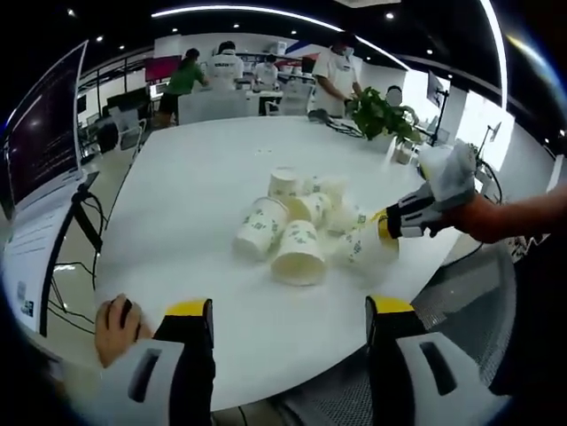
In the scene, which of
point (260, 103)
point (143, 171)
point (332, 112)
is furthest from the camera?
point (260, 103)

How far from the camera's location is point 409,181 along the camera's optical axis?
0.618 metres

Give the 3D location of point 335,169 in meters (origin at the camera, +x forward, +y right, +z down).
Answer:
(0.582, 0.153, -0.139)

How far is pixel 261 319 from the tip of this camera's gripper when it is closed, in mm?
137

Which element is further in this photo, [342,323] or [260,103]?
[260,103]

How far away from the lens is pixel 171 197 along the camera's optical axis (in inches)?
15.33

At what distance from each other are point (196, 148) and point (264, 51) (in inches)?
190.49

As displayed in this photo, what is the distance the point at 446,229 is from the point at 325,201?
42.4 centimetres

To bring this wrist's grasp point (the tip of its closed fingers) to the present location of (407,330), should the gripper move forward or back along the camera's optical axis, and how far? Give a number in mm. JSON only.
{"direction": "back", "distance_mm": 67}

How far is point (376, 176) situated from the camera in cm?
59.8

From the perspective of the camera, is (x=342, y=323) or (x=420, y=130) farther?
(x=420, y=130)

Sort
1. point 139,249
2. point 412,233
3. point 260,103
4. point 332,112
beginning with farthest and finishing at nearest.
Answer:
point 260,103
point 332,112
point 139,249
point 412,233

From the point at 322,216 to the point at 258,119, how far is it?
93.4cm

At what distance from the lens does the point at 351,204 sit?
33.4 centimetres

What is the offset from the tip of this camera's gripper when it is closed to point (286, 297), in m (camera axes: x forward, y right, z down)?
(0.126, 0.001, 0.070)

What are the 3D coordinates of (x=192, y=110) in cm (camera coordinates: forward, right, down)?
(86.2, -54.7, -59.0)

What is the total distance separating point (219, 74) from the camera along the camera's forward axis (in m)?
1.553

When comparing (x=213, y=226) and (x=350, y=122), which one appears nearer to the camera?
(x=213, y=226)

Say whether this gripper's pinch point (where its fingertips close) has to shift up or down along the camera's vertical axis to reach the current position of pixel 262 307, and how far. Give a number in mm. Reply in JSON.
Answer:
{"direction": "down", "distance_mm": 79}

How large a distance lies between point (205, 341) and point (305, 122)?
1.191 m

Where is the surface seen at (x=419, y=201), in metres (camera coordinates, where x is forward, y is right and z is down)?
(0.224, 0.191, -0.018)

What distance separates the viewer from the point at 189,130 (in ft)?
2.646

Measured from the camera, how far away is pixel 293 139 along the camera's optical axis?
0.765 m

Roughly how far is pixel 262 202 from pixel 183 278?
0.586 ft

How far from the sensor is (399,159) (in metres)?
0.776

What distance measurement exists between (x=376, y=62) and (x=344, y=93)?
5.459 meters

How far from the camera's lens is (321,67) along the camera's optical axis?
4.274 ft
